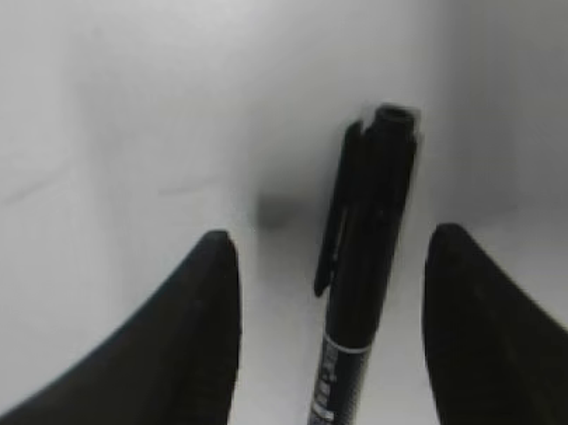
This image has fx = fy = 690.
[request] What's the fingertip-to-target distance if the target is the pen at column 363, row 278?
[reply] Roughly 11 millimetres.
